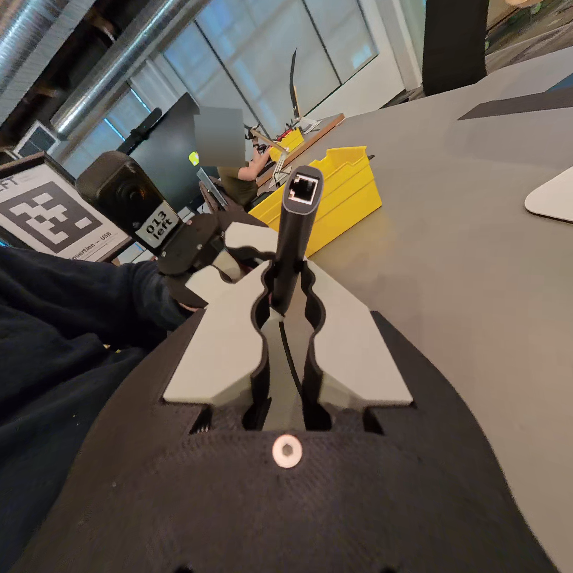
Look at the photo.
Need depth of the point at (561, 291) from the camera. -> 17.3cm
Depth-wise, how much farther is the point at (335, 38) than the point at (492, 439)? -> 381.1cm
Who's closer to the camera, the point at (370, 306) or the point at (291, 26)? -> The point at (370, 306)
